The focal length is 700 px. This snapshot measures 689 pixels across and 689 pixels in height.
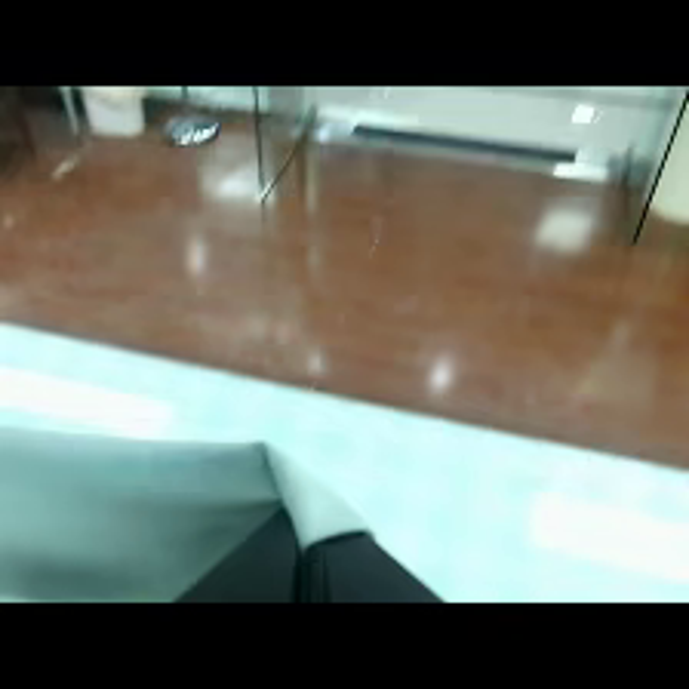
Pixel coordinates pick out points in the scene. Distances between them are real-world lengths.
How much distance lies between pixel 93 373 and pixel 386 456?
40.9cm

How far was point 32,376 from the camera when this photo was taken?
0.95 meters

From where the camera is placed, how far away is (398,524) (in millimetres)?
789

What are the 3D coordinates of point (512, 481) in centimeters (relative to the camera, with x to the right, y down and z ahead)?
(25.1, 11.6, 83.1)

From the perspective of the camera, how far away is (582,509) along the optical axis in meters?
0.81

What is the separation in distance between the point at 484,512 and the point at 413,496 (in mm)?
81

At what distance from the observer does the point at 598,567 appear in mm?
755

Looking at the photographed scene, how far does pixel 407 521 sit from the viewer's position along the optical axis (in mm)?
791

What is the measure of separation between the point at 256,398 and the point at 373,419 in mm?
154

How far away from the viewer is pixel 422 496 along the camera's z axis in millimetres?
813

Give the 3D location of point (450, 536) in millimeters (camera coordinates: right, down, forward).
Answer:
(167, 170, 778)

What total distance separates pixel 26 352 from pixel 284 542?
90.9 cm

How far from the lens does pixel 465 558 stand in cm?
75.9

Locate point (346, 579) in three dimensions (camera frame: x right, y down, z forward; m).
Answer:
(0.009, 0.040, 0.141)

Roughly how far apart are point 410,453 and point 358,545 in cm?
70.7

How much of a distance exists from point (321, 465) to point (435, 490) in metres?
0.14

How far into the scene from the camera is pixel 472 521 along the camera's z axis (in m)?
0.79

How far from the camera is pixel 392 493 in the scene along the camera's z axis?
816 millimetres
